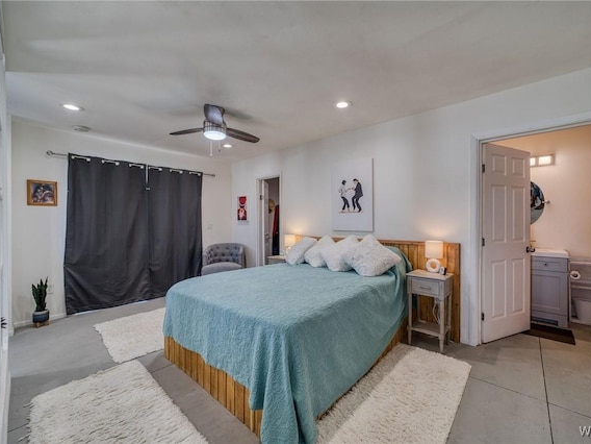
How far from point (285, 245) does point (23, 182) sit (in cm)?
365

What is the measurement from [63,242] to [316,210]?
370cm

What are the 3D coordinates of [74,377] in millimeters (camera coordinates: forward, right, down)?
(2346, -1891, 1337)

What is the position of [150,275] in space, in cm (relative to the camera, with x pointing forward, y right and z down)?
(463, -247, 92)

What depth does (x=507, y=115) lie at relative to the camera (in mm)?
2546

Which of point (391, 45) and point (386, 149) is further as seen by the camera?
point (386, 149)

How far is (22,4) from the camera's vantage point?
1602 millimetres

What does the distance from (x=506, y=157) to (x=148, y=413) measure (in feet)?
13.6

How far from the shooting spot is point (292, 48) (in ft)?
6.38

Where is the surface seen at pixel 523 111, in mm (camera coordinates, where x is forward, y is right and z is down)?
(2458, 2201, -1064)

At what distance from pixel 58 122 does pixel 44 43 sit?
2.04 meters

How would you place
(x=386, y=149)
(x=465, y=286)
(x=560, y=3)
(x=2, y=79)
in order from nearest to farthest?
(x=560, y=3)
(x=2, y=79)
(x=465, y=286)
(x=386, y=149)

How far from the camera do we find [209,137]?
2.80 meters

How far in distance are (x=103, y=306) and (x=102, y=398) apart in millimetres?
2527

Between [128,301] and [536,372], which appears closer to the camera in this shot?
[536,372]

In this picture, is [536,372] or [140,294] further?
[140,294]

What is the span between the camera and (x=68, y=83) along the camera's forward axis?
252 cm

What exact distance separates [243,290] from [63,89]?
102 inches

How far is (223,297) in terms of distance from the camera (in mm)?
2129

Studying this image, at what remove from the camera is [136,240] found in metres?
4.50

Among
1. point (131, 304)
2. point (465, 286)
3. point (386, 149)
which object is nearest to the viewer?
point (465, 286)

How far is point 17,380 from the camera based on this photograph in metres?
2.31

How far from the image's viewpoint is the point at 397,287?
107 inches
